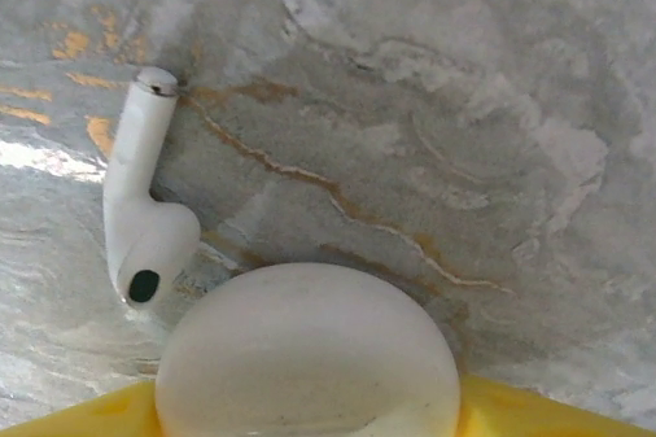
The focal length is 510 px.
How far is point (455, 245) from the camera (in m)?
0.082
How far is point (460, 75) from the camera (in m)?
0.068
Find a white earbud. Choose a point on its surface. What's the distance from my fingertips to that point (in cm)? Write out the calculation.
Where the fingertips would meet: pixel (308, 403), depth ≈ 9.3 cm
White earbud: pixel (152, 237), depth ≈ 6.9 cm
Ahead = object depth − fingertip depth = 6.9 − 9.3 = -2.4 cm
Right of the fingertips ≈ -2.2 cm
Down from the fingertips ≈ -3.2 cm
Straight-line distance = √(ahead² + right² + down²) = √((-2.4)² + (-2.2)² + (-3.2)²) = 4.6 cm
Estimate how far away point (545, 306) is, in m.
0.088
